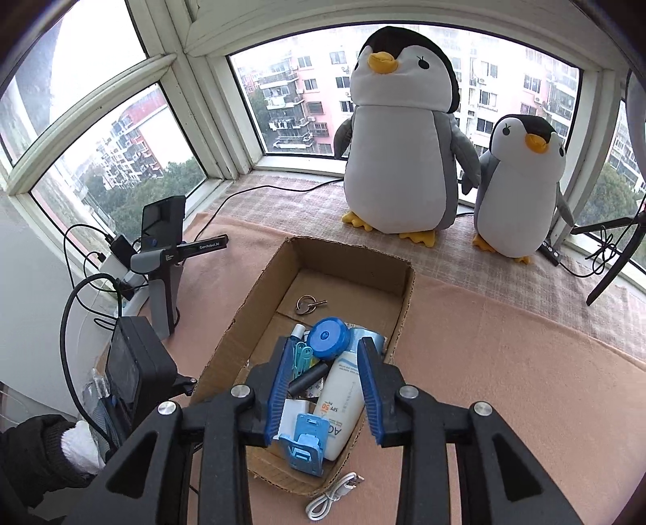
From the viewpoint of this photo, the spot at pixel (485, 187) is eleven inches away.
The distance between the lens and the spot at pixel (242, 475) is two inches.
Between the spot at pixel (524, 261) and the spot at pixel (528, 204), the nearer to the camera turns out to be the spot at pixel (528, 204).
